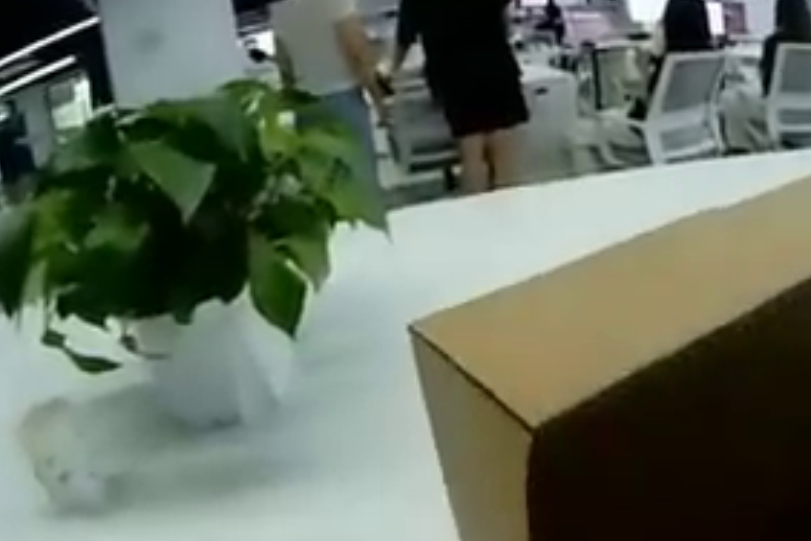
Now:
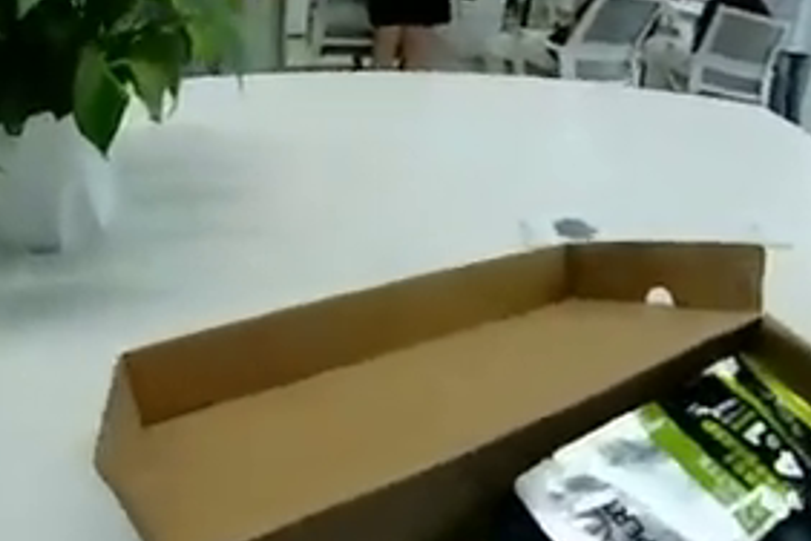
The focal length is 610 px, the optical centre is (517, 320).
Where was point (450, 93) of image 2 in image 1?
[567, 202]
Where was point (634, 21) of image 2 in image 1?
[703, 81]
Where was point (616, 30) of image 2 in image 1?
[690, 93]
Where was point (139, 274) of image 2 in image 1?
[333, 438]
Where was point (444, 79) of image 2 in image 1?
[558, 189]
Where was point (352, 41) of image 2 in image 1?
[438, 156]
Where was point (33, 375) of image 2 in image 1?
out of view
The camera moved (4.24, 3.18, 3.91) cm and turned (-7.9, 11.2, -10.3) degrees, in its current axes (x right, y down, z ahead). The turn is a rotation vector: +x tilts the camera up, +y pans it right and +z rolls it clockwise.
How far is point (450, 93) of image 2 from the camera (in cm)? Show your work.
Same point in image 1: (567, 202)
Lens distortion: too large to triangulate
Depth: about 87.6 cm
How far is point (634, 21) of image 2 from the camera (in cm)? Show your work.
Same point in image 1: (703, 81)
Lens distortion: too large to triangulate
Depth: about 246.6 cm
